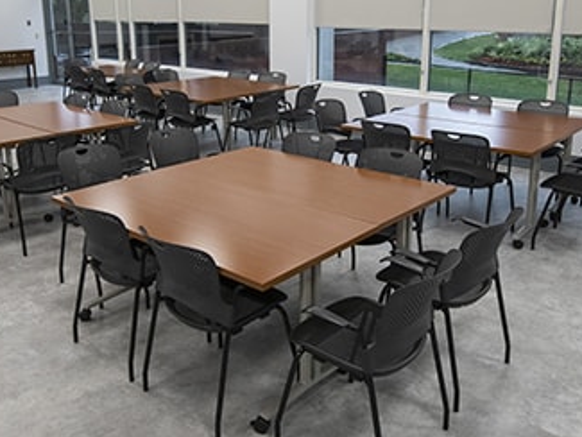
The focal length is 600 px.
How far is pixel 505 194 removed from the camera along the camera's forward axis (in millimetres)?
5609

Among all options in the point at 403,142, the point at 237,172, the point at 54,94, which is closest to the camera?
the point at 237,172

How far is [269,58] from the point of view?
834 cm

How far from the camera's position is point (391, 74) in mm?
7385

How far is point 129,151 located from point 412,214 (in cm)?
263

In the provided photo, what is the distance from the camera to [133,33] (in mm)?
10485

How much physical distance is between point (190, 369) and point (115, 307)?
81 cm

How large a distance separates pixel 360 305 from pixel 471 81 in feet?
16.7

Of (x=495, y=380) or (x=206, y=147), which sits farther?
(x=206, y=147)

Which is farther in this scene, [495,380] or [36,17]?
[36,17]

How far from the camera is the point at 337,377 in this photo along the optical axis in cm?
285

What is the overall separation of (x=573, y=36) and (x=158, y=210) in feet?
15.8

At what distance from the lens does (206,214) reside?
2844 millimetres

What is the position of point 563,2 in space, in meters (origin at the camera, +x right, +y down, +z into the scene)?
(2.61, -2.09, 5.76)

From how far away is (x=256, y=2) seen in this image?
27.4ft

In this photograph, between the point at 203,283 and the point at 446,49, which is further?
the point at 446,49

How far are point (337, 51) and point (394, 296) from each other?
644cm

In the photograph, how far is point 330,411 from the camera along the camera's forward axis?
268cm

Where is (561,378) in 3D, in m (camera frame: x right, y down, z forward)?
(1.24, 0.72, 2.96)

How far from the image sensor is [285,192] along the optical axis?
10.3ft

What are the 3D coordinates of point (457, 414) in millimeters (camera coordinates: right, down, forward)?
(691, 809, 2680)

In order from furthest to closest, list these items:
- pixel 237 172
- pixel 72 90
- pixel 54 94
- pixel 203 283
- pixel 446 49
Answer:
1. pixel 54 94
2. pixel 72 90
3. pixel 446 49
4. pixel 237 172
5. pixel 203 283

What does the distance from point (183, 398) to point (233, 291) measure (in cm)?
55
